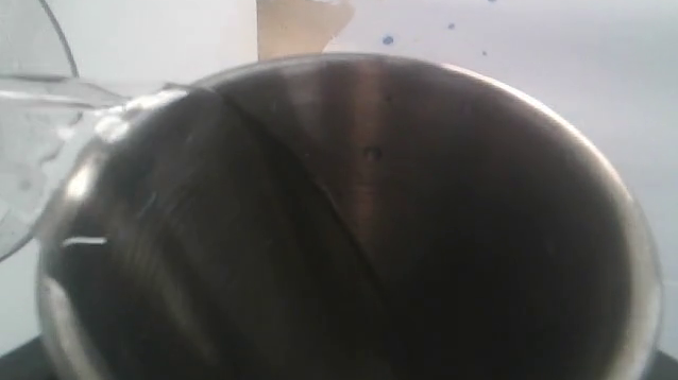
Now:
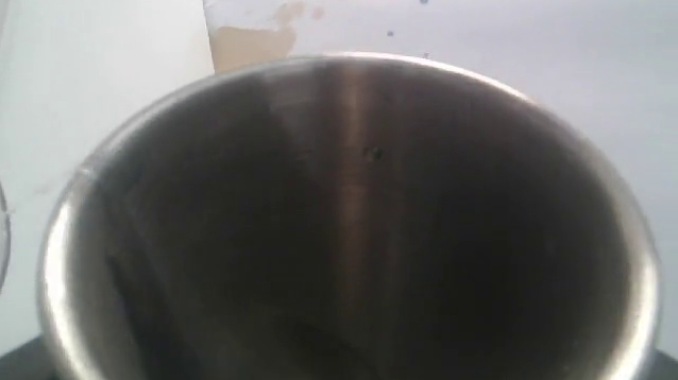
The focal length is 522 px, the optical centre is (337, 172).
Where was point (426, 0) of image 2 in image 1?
out of view
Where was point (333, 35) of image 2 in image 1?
[392, 18]
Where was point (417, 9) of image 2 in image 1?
[483, 5]
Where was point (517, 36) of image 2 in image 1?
[583, 49]
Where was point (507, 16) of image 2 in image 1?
[576, 28]
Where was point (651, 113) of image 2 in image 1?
out of view
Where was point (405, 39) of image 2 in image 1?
[466, 34]
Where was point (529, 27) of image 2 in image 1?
[598, 42]
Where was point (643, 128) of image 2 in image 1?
out of view
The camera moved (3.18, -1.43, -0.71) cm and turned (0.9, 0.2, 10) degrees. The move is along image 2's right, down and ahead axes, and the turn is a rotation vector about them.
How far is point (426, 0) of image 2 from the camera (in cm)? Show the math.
Match in image 1: out of view, so can't triangulate
Depth ~ 52.3 cm
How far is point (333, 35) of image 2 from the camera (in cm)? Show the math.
Match in image 1: (392, 18)
Lens distortion: small
Corrected for the turn = (392, 18) rotated by (-0.9, -0.2, -10) degrees = (363, 20)
Disparity in x = 363 - 333 = 30 px
Pixels from centre = 363 - 337 = 26 px
Depth = (focal length * move right - pixels from centre * move ahead) / disparity = (522 * 3.18 - 26 * (-0.71)) / 30 = (1659.96 - (-18.46)) / 30 = 1678.42 / 30 = 55.9 cm
